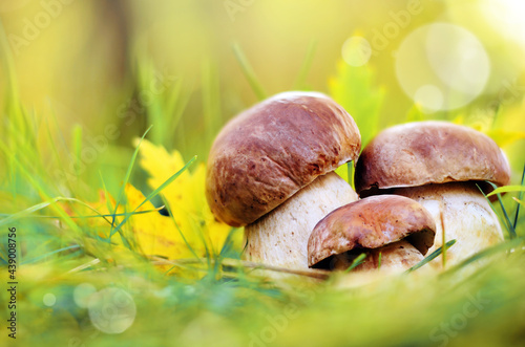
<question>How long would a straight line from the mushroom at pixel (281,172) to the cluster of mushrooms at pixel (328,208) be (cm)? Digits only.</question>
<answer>4.0</answer>
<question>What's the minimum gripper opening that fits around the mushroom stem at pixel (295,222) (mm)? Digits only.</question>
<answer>40</answer>
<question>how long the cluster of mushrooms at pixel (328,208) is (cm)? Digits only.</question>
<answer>16.2</answer>
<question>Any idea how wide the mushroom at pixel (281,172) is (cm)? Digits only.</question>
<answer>8.7</answer>
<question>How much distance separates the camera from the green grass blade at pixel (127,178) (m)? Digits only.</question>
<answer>0.283</answer>
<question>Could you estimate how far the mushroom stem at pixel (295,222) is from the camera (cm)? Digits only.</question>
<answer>32.8</answer>
